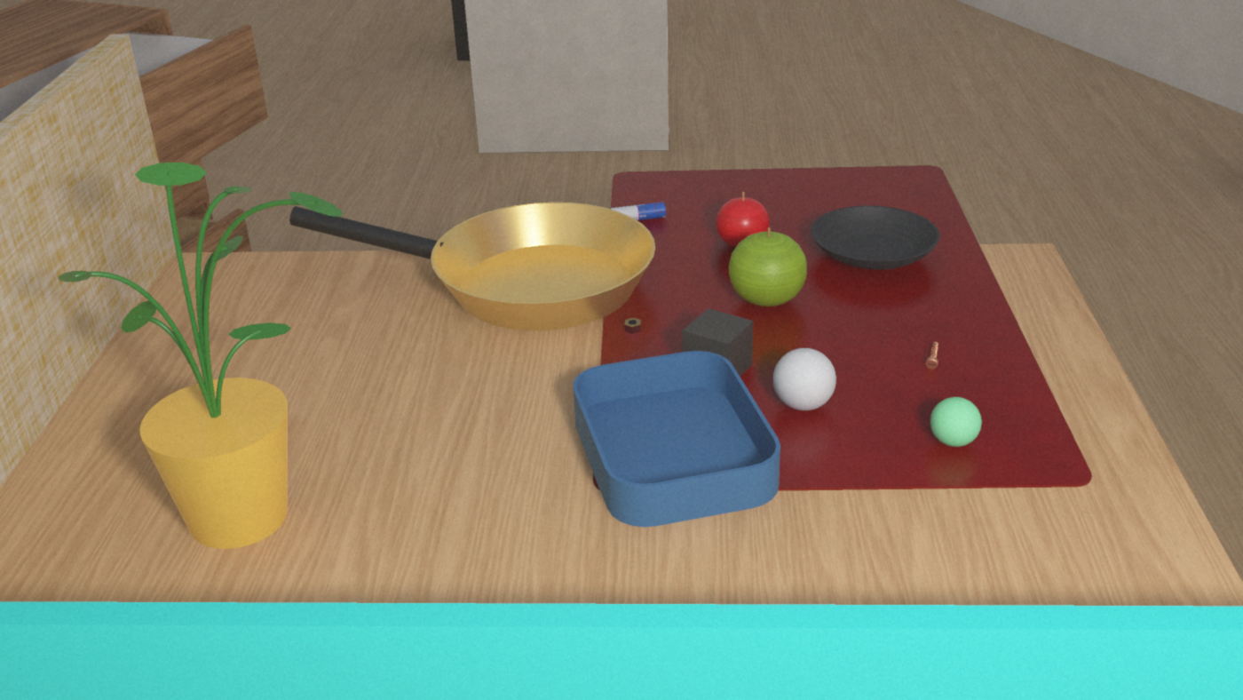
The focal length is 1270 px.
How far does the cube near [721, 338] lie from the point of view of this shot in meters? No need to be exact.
Approximately 1.2 meters
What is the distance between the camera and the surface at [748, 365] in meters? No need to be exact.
Approximately 1.2 meters
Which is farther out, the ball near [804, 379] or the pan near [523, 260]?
The pan
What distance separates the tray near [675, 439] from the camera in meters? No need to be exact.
Approximately 1.1 meters
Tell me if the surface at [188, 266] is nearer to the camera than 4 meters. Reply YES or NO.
YES
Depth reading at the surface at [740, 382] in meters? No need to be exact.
Approximately 1.1 meters
